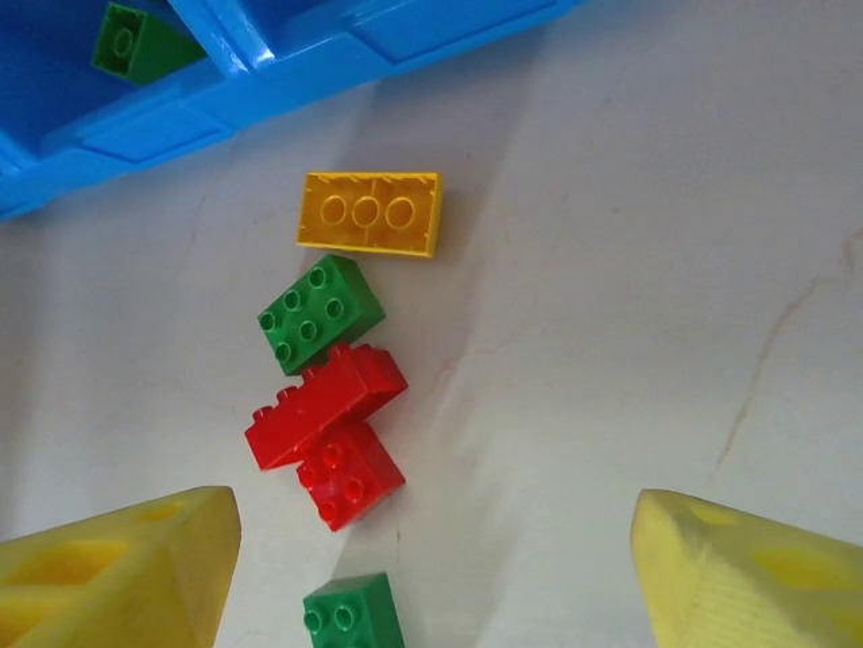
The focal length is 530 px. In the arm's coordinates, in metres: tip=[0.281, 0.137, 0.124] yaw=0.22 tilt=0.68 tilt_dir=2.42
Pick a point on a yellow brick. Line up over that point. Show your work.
Yellow brick: pixel (370, 213)
Where the gripper would land: (565, 433)
Gap right in the image: about -0.074 m
Gap up in the image: about 0.085 m
Image right, in the arm's axes = (cos(yaw), sin(yaw)) = (cos(0.22), sin(0.22)) = (0.976, 0.218)
Image up, in the arm's axes = (-sin(yaw), cos(yaw)) = (-0.218, 0.976)
Move = gap right * image right + gap up * image up = -0.074 * (0.976, 0.218) + 0.085 * (-0.218, 0.976) = (-0.091, 0.067) m
New position = tip + move = (0.281, 0.137) + (-0.091, 0.067) = (0.190, 0.204) m
Distance to move = sqrt((-0.091)^2 + 0.067^2) = 0.113 m
Already lined up (within 0.02 m)? 0.113 >= 0.02, so no
